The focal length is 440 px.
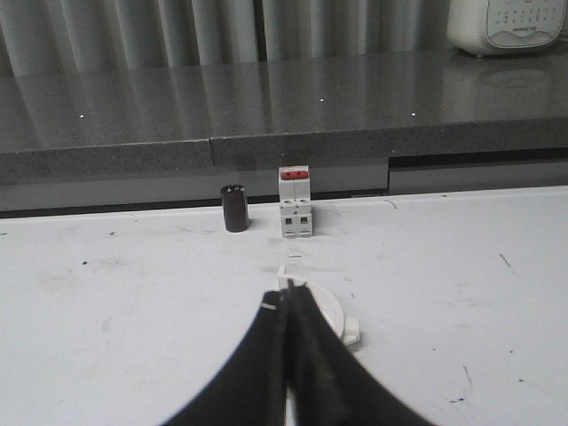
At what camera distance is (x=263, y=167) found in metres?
0.570

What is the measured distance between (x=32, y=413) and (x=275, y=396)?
0.325 meters

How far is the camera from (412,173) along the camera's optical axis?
577 mm

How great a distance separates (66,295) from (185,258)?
0.122 metres

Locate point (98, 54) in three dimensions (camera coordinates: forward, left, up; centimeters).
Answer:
(117.3, 48.7, 39.4)

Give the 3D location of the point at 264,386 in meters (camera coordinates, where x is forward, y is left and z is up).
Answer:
(0.071, 0.003, -0.030)

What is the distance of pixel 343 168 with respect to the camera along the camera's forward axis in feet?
1.898

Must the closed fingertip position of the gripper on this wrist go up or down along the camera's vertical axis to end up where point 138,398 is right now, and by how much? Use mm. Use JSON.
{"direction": "down", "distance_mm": 110}

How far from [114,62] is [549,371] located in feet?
3.958

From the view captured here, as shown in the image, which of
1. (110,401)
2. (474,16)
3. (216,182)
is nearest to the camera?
(110,401)

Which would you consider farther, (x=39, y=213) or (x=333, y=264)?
(x=39, y=213)

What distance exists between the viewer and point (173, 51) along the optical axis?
3.749ft

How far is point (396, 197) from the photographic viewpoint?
1.895 feet

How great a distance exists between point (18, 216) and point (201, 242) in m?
0.298

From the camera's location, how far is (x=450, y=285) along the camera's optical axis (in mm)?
408

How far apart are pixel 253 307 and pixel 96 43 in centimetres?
102.9

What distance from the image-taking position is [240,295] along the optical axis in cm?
41.9

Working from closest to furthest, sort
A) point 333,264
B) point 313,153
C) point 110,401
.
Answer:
point 110,401, point 333,264, point 313,153

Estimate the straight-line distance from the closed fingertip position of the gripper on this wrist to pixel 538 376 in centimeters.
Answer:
27.8

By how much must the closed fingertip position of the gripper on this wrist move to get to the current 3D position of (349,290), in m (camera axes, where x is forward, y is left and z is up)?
(0.296, -0.061, -0.051)

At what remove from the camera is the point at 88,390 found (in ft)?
1.080

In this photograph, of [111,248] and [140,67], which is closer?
[111,248]

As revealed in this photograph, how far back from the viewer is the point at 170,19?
3.650 feet

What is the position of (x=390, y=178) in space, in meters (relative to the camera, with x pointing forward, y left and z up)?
(0.582, -0.145, 0.032)

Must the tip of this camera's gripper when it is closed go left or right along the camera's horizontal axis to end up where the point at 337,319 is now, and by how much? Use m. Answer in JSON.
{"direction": "right", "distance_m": 0.043}

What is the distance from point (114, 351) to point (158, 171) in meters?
0.276

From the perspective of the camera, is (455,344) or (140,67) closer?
(455,344)
